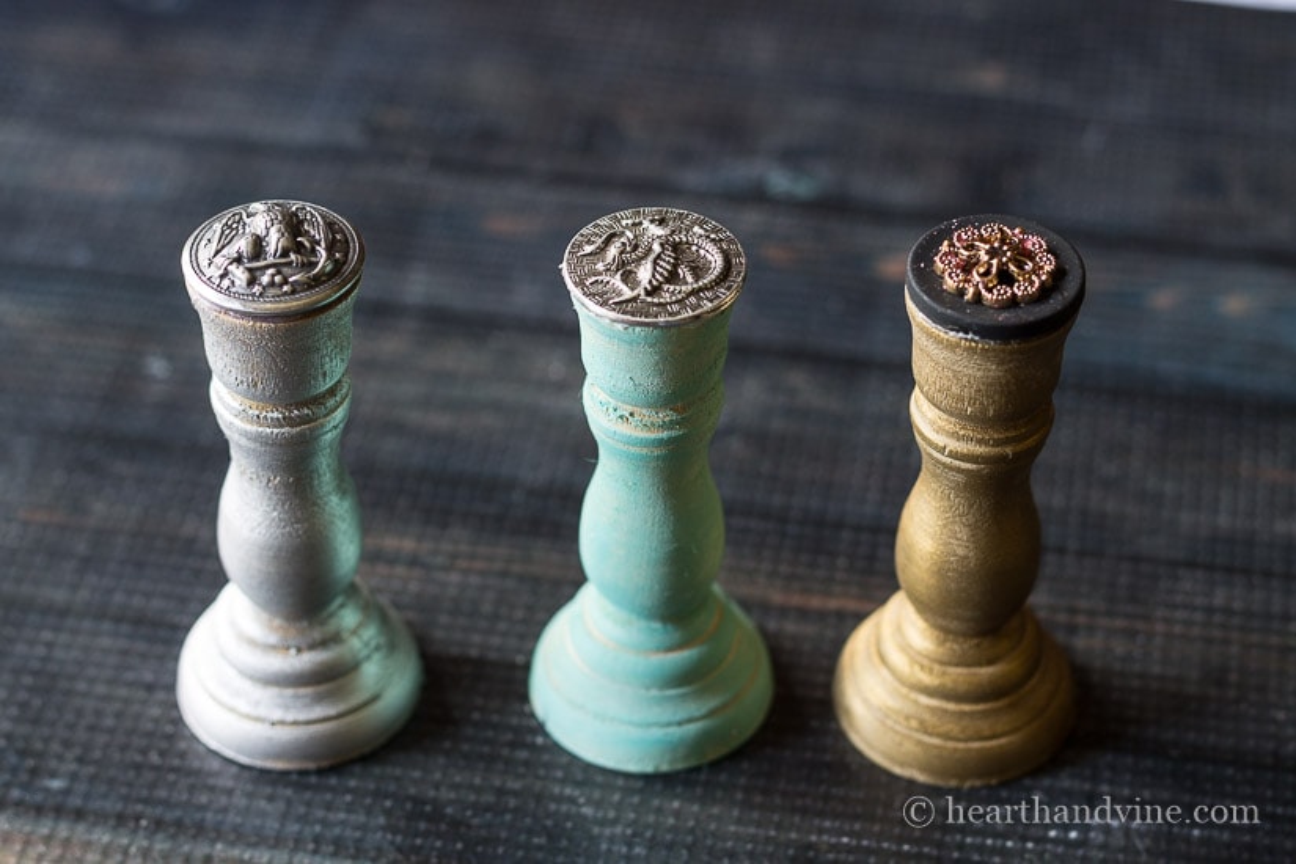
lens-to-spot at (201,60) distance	57.7 centimeters
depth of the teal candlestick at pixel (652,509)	42.8 centimeters
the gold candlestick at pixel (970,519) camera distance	42.4 centimeters
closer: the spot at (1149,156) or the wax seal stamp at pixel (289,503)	the wax seal stamp at pixel (289,503)
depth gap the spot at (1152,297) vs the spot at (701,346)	11.9 centimeters
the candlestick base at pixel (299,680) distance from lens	44.9 centimeters
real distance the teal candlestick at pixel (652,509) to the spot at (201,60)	18.6 centimeters
